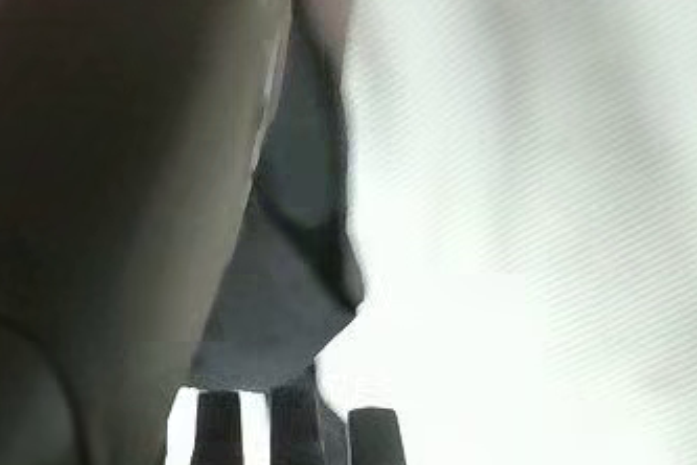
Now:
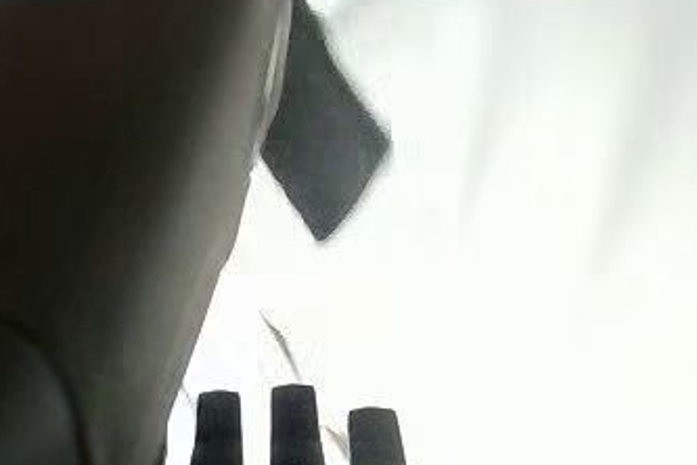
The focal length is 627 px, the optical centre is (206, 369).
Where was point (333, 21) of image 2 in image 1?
hidden
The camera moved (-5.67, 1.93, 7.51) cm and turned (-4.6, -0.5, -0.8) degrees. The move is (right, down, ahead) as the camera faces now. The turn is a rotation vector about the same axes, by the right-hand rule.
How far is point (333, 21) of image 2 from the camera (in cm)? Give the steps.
Match in image 1: hidden, so can't triangulate
Depth ≈ 33.3 cm
